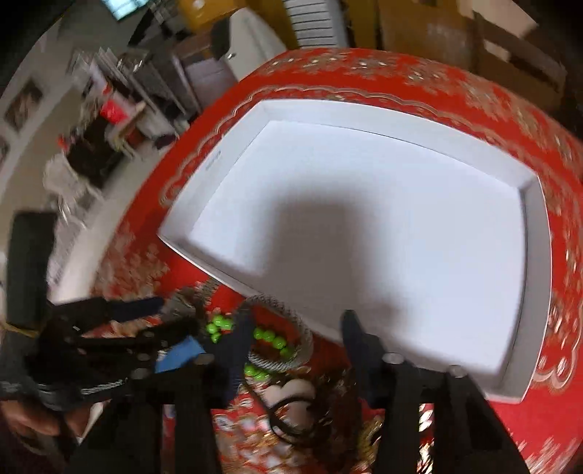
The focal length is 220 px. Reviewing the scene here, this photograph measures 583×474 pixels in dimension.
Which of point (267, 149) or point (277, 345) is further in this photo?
point (267, 149)

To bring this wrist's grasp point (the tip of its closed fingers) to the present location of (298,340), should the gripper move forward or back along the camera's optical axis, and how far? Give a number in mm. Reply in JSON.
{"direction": "forward", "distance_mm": 26}

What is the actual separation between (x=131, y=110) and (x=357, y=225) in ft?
9.006

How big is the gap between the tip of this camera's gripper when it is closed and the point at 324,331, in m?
0.023

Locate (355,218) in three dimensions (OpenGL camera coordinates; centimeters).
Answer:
(5.0, 3.3, -17.6)

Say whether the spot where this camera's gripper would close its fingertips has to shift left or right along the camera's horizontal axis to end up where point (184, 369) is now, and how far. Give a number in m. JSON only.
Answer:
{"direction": "left", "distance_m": 0.042}

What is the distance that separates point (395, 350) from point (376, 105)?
0.921 feet

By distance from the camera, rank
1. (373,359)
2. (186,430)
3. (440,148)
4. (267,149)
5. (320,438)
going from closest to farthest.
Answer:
1. (186,430)
2. (373,359)
3. (320,438)
4. (440,148)
5. (267,149)

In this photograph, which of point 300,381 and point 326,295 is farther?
point 326,295

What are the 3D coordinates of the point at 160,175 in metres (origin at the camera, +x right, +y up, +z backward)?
(-0.210, 0.131, -0.293)

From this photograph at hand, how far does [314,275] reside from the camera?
0.169 metres

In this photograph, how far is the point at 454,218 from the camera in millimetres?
152

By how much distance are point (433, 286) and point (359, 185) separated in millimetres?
106

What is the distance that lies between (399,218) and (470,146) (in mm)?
118

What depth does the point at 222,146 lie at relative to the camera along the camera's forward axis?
0.722 feet

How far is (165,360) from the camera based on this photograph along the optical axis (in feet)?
0.478

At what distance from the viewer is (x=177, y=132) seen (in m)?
1.758

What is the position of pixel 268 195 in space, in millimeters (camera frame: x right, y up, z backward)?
(-24, 61, -208)

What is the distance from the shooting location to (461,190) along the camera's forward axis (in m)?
0.159

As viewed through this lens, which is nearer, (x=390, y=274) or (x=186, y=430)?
(x=186, y=430)

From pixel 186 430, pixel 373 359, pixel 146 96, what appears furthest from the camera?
pixel 146 96

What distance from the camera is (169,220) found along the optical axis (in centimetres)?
19.7

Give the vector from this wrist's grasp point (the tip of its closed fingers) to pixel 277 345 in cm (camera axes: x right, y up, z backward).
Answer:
(-1.3, -2.5, -2.2)

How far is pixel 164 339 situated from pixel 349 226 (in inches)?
6.41

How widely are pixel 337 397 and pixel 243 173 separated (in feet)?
0.755

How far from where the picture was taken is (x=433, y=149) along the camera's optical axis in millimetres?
180

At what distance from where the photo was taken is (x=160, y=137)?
1952mm
